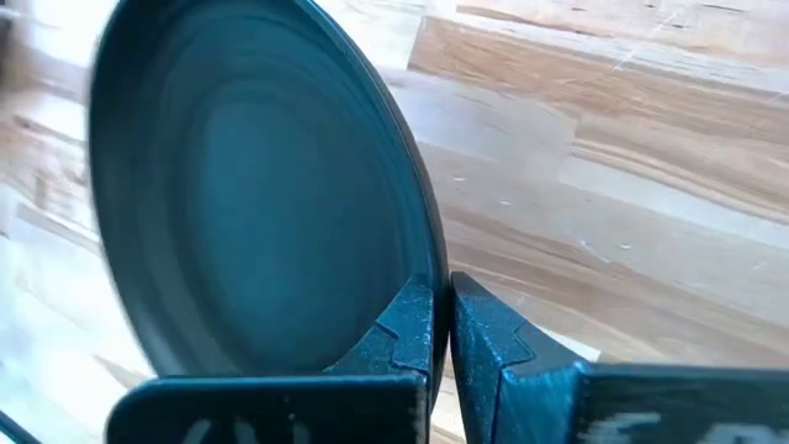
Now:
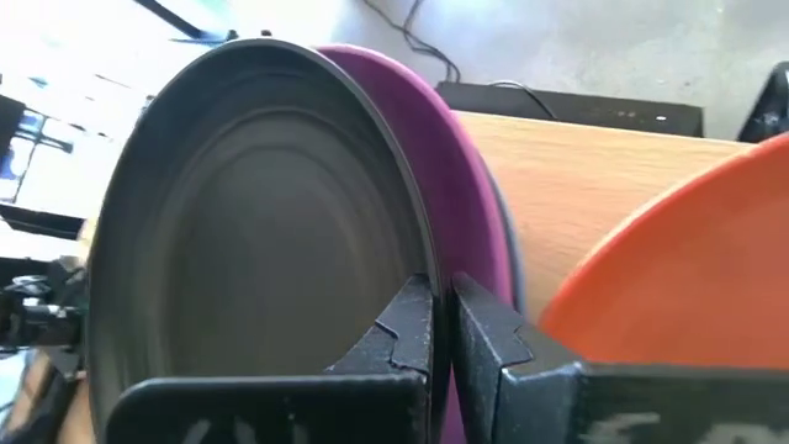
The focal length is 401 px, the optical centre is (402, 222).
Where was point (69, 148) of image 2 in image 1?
out of view
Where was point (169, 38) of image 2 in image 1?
out of view
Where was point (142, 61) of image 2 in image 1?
out of view
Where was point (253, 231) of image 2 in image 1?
out of view
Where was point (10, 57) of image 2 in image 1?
out of view
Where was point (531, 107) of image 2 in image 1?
out of view
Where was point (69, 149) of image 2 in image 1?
out of view
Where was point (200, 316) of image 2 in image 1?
out of view
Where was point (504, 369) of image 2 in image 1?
on the gripper
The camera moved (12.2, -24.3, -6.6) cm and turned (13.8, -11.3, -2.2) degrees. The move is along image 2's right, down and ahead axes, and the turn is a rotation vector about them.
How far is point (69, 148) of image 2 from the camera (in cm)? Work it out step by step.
Same point in image 1: out of view, so can't triangulate
Depth by eye ~ 290.2 cm
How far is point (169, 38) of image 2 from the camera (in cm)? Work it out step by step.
Same point in image 1: out of view, so can't triangulate
Depth by eye ~ 259.1 cm
